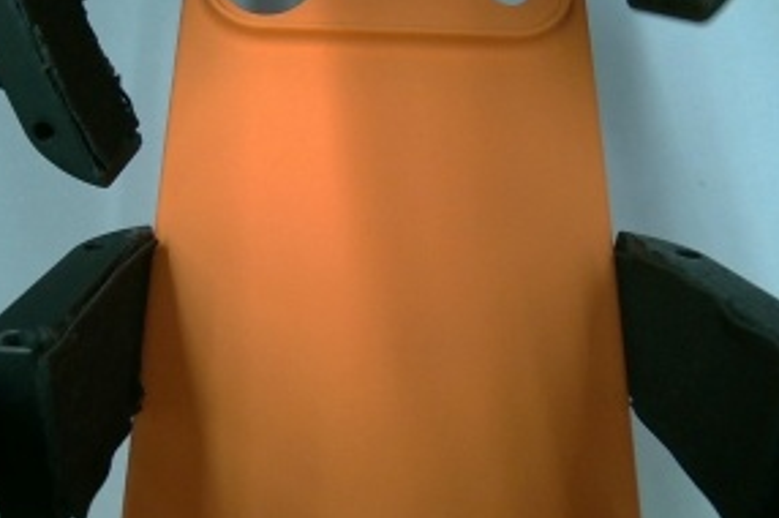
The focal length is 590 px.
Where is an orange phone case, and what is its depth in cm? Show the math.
Location: (388, 402)
Edge pixels: (159, 218), (608, 218)
Size in the image = 608 − 159 = 449 px
Real size ≈ 6.5 cm
Depth = focal length × real size ÷ size in the image = 590 × 6.5 ÷ 449 = 8.5 cm
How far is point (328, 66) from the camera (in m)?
0.091
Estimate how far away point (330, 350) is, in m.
0.081
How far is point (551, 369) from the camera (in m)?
0.079
